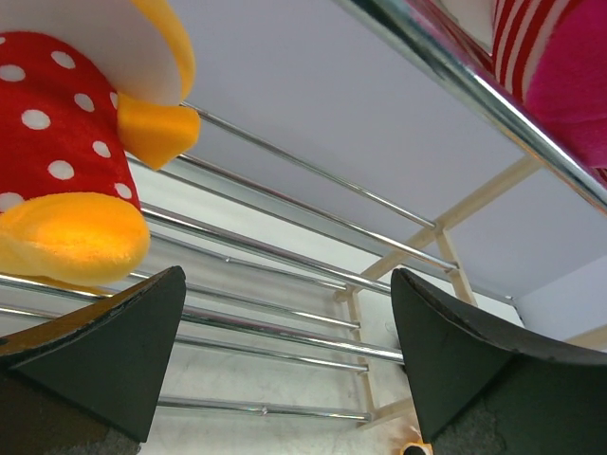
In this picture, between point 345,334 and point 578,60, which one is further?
point 345,334

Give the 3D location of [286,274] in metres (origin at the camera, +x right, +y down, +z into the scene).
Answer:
(-0.019, 0.057, 0.499)

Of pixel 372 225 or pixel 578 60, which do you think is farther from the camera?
pixel 372 225

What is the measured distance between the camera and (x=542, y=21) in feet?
0.344

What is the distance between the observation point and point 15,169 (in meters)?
0.124

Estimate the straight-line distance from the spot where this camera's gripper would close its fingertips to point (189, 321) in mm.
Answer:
76

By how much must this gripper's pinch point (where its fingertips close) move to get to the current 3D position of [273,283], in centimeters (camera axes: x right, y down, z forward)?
(-3.2, 5.2, 34.8)

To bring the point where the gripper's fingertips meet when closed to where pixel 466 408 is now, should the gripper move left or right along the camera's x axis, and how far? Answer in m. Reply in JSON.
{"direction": "right", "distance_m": 0.041}

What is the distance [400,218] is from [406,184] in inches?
3.40

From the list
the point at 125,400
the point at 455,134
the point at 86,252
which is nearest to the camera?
the point at 125,400

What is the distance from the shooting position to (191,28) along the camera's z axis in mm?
375

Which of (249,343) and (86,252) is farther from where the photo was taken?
(249,343)

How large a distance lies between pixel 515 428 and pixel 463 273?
0.359 m

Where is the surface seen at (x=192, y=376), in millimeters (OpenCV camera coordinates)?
(-108, 143, 366)

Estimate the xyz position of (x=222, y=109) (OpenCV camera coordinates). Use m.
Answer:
(-0.096, -0.149, 0.453)

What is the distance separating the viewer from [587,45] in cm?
9.7

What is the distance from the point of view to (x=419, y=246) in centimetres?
45.3

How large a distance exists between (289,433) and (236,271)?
0.195m

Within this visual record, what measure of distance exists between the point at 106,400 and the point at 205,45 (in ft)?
1.268

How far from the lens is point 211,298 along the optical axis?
429 mm

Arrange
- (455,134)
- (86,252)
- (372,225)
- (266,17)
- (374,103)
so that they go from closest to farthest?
(86,252)
(266,17)
(374,103)
(455,134)
(372,225)

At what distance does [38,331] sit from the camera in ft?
0.274

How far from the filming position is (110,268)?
0.412 feet

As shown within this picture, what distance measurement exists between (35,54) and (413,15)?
14.1 cm

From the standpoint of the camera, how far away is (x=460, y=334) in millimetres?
84

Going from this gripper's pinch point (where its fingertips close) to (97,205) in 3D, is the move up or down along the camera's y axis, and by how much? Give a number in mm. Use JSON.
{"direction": "up", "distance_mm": 26}

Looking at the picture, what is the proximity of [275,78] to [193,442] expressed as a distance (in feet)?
1.267
